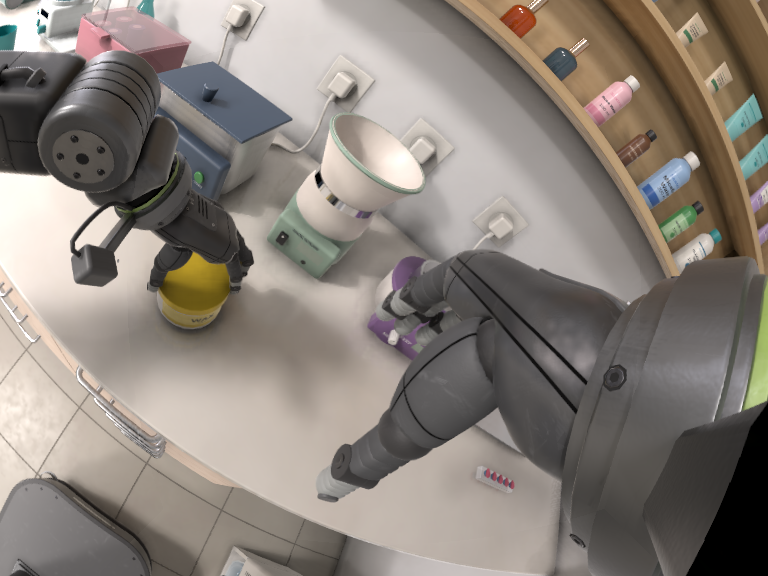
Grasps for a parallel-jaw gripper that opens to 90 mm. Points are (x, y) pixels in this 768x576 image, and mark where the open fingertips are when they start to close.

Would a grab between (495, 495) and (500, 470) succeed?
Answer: Yes

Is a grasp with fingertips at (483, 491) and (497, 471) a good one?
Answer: Yes

